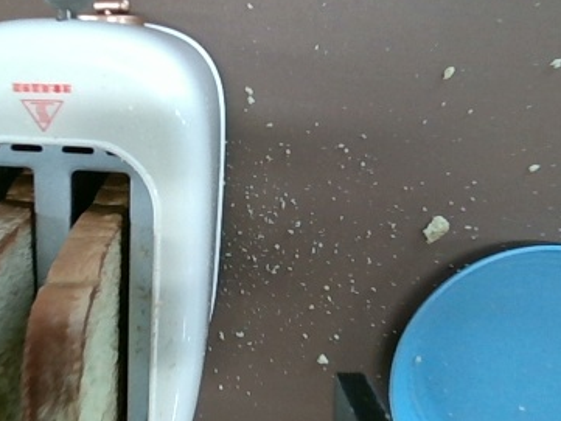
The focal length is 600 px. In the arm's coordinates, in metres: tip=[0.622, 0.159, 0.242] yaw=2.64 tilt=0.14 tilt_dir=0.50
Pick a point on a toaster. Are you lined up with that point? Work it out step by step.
Toaster: pixel (53, 187)
Spot straight below the gripper: (190, 259)
Offset right in the image ~ -0.058 m
Offset up in the image ~ 0.032 m
Image right, in the arm's axes = (cos(yaw), sin(yaw)) = (cos(2.64), sin(2.64)) = (-0.877, 0.481)
Image up, in the arm's axes = (-sin(yaw), cos(yaw)) = (-0.481, -0.877)
Move = offset right * image right + offset up * image up = -0.058 * (-0.877, 0.481) + 0.032 * (-0.481, -0.877) = (0.035, -0.056) m
Goal = tip + move = (0.622, 0.159) + (0.035, -0.056) = (0.657, 0.103) m
Length of the move = sqrt(0.035**2 + (-0.056)**2) = 0.066 m
Lined up (within 0.02 m)? 0.066 >= 0.02, so no
